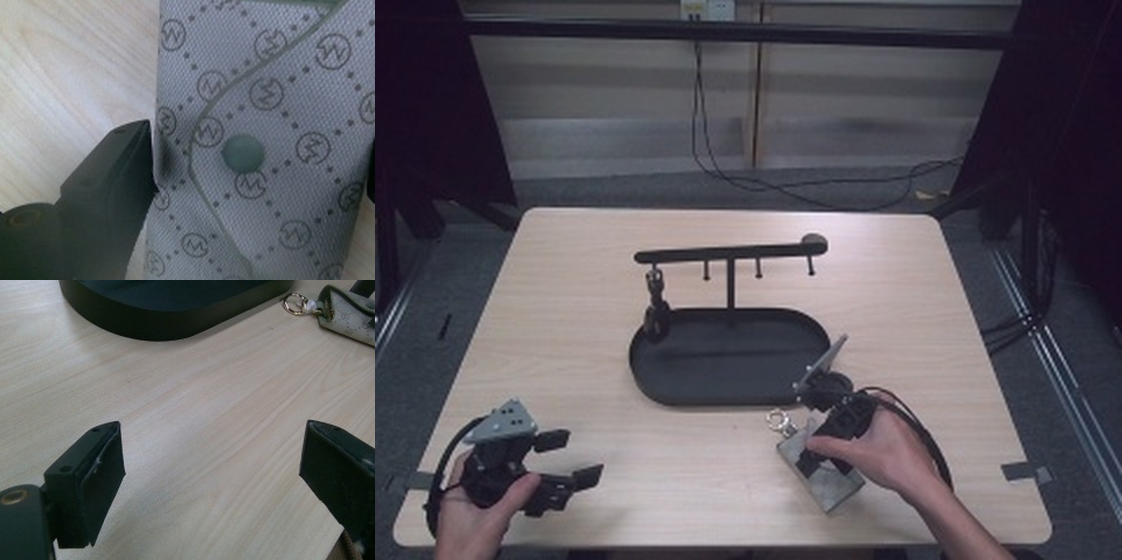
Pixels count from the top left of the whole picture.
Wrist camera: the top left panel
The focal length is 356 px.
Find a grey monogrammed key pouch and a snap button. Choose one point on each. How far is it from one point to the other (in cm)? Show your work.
Grey monogrammed key pouch: at (268, 147), depth ≈ 9.0 cm
Snap button: at (240, 152), depth ≈ 9.0 cm
Gap in the image plane ≈ 0.7 cm
Depth gap = 9.0 - 9.0 = 0.0 cm
Distance = sqrt(gap in the image plane^2 + depth gap^2) = sqrt(0.7^2 + 0.0^2) = 0.7 cm
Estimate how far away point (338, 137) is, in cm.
8.8
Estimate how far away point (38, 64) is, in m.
0.130
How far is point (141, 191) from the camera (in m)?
0.087
